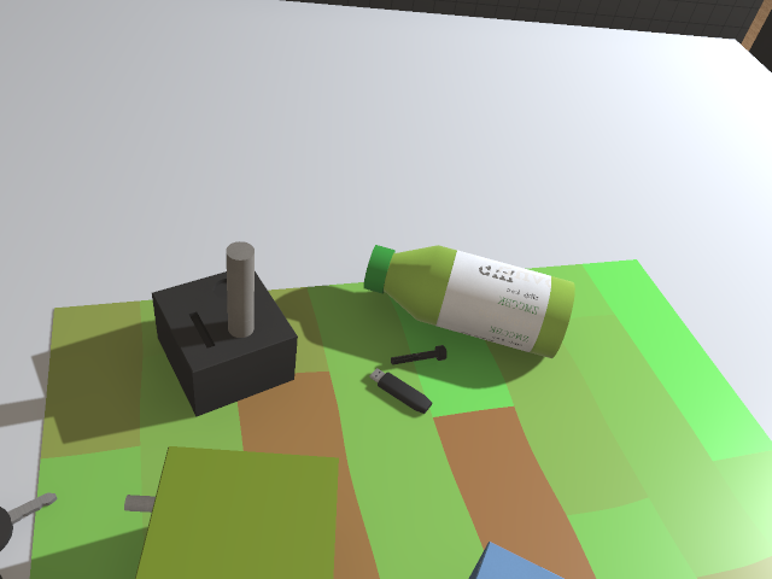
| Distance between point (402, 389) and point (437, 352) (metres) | 0.037 m |
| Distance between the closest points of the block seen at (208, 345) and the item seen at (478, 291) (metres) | 0.065 m |
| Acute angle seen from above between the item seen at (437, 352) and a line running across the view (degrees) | 18 degrees |
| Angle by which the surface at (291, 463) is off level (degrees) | 0 degrees |
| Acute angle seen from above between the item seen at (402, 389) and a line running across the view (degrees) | 35 degrees |
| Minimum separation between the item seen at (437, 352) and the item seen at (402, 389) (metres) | 0.007 m |
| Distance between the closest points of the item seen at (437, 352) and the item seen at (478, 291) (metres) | 0.012 m |
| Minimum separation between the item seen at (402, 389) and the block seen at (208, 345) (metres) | 0.045 m |
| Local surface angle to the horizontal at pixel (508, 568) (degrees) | 0 degrees |
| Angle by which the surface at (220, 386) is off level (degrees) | 90 degrees |
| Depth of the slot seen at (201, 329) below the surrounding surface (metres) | 0.005 m |
